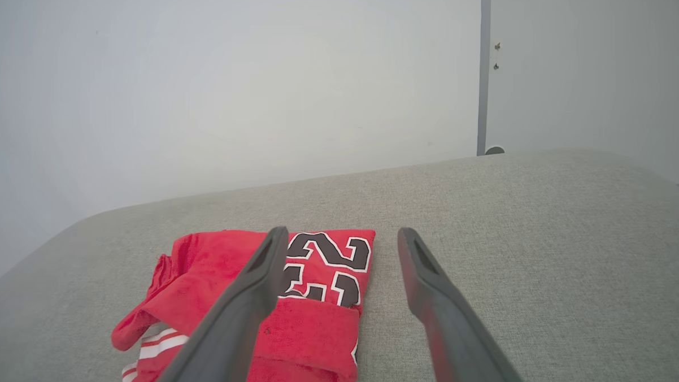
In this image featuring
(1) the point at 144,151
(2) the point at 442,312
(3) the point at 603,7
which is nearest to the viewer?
(2) the point at 442,312

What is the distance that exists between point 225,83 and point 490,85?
57.6cm

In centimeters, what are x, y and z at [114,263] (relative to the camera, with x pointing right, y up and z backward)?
(-31.9, -10.3, -39.0)

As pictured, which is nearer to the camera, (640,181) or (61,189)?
(640,181)

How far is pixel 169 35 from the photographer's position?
556 millimetres

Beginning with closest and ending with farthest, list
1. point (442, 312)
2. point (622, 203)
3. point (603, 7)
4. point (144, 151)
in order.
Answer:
point (442, 312) → point (622, 203) → point (603, 7) → point (144, 151)

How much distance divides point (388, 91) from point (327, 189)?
0.285 m

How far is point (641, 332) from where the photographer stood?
0.182 meters

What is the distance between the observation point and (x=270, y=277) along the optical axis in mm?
85

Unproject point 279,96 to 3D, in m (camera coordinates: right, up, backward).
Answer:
(-0.131, 0.208, -0.613)

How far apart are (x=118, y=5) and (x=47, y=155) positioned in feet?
1.569

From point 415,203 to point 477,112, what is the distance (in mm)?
352

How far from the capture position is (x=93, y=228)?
54.0 cm

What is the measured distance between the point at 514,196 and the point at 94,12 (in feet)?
2.712

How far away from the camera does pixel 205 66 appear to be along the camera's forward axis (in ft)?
1.935

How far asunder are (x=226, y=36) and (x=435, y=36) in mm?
409

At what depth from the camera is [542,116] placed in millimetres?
613

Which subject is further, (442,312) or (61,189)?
(61,189)

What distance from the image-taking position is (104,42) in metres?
0.570

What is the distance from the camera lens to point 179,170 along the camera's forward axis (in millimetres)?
745

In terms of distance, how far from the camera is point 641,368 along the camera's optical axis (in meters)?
0.166

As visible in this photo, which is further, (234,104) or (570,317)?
(234,104)

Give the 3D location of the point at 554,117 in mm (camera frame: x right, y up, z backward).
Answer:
(476, 163, -607)
